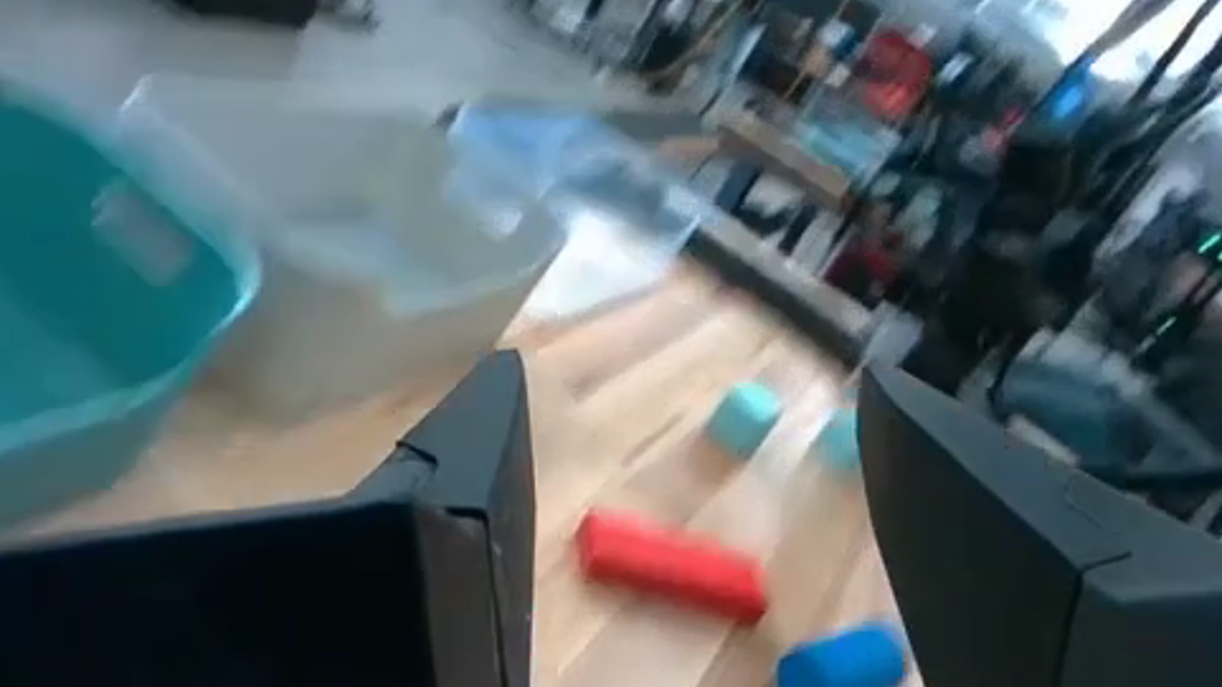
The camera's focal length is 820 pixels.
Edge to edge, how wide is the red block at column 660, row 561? 2.8 centimetres
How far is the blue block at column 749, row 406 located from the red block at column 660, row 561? 16.0 centimetres
